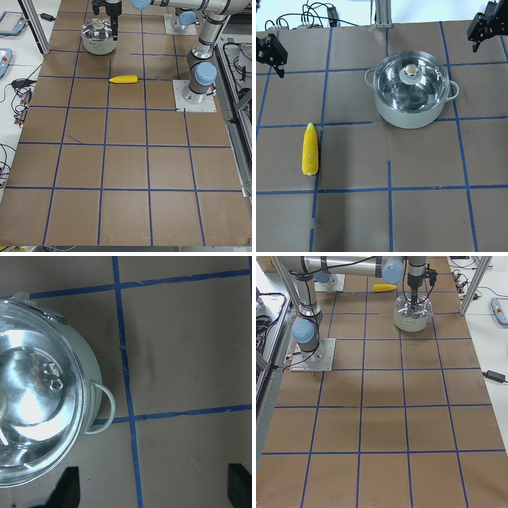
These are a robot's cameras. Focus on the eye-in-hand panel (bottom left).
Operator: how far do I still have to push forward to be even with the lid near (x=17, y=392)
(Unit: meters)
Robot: 0.247 meters along the approach axis.
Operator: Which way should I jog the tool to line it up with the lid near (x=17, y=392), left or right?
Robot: Easy: left.
